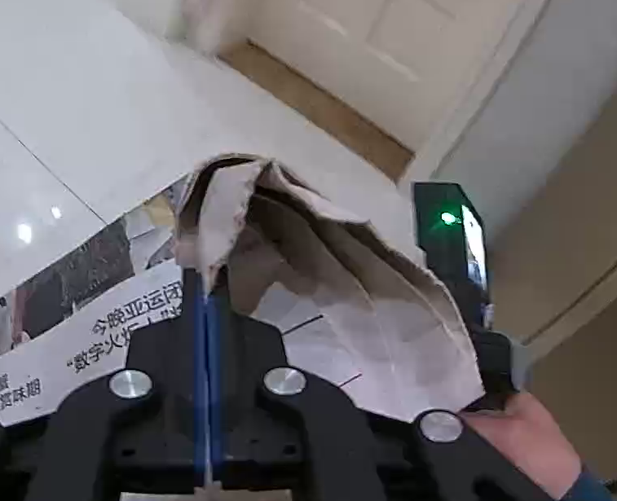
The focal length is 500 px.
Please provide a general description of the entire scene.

A black mechanical gripper with blue-edged jaws is positioned at a folded, brownish paper item, with printed paper visible nearby. A person's hand is visible at the right, close to a black device with a green light. The background shows a glossy white tiled floor and a pale door with a brown threshold.

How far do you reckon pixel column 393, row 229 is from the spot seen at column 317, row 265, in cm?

148

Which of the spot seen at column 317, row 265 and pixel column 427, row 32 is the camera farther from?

pixel column 427, row 32

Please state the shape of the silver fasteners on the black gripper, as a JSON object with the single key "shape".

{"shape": "round"}

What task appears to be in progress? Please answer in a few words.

Handling a paper item with a gripper

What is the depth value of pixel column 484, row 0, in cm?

148

